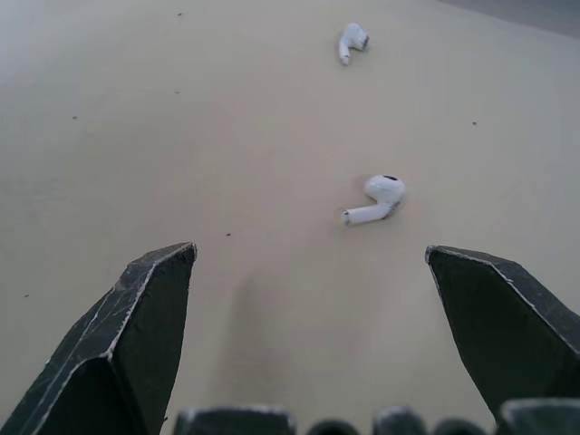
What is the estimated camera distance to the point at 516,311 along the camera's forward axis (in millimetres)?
67

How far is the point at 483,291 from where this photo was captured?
77mm

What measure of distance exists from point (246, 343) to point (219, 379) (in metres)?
0.013

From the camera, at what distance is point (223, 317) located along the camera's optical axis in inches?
4.63

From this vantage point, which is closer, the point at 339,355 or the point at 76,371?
the point at 76,371

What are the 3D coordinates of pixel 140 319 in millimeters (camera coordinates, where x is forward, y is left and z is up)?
(65, 28, -19)

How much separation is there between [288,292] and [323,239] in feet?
0.082

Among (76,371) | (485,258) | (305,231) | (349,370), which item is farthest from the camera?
(305,231)

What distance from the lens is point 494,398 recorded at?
0.242ft

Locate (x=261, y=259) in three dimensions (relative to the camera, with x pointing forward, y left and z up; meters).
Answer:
(0.131, 0.011, -0.015)

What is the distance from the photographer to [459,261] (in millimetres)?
87

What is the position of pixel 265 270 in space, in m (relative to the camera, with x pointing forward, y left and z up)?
(0.128, 0.010, -0.019)

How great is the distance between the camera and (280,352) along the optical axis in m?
0.112

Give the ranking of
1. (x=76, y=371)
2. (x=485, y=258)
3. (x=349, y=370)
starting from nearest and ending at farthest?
1. (x=76, y=371)
2. (x=485, y=258)
3. (x=349, y=370)

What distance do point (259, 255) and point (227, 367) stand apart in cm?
4.1

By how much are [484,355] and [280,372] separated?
58 mm

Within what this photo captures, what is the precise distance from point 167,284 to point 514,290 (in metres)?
0.072

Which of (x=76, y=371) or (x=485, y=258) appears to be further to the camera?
(x=485, y=258)

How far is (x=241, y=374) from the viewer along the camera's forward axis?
0.350ft

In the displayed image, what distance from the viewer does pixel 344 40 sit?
0.702 feet

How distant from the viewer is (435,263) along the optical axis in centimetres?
9.7

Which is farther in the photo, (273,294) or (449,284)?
(273,294)
